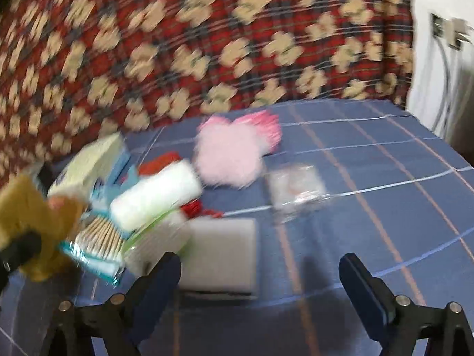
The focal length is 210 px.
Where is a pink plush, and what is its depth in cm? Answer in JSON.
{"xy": [228, 150], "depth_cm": 20.8}
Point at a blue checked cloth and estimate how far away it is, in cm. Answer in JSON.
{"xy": [424, 222], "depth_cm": 16.7}
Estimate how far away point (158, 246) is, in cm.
12.4
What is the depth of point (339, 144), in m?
0.28
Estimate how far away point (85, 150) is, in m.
0.26
